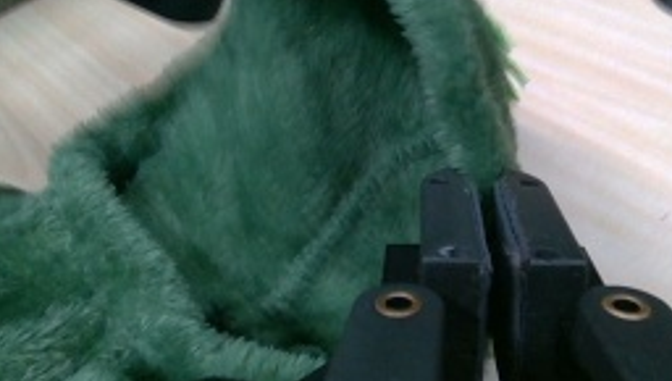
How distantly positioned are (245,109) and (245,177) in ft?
0.060

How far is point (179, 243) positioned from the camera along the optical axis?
0.553 feet

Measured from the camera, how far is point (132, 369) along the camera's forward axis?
129mm

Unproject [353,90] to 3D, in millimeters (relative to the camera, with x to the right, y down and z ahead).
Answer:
(5, -25, 145)

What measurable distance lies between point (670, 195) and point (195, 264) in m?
0.156

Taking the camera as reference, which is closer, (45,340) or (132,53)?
(45,340)

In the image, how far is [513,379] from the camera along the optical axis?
7.7 centimetres

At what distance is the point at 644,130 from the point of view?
0.201m

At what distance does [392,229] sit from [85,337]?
0.077 meters

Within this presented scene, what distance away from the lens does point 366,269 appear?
13.7 cm

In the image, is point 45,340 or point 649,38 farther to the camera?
point 649,38

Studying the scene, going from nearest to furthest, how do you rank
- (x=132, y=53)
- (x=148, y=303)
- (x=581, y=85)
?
1. (x=148, y=303)
2. (x=581, y=85)
3. (x=132, y=53)

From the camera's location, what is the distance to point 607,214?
18.5cm

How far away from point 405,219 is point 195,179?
6.4cm

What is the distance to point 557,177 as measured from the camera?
0.649ft

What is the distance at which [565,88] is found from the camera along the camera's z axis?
0.221 m

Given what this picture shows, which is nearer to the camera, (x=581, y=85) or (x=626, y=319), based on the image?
(x=626, y=319)

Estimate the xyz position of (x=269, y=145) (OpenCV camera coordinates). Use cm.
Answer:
(-1.7, -1.2, 15.2)

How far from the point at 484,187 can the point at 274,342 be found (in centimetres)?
7.6

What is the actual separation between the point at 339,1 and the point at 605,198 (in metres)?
0.118

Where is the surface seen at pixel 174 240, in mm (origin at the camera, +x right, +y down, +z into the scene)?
(-44, 14, 169)

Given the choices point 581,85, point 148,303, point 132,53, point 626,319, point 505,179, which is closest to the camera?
point 626,319

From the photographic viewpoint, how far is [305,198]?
0.501 feet
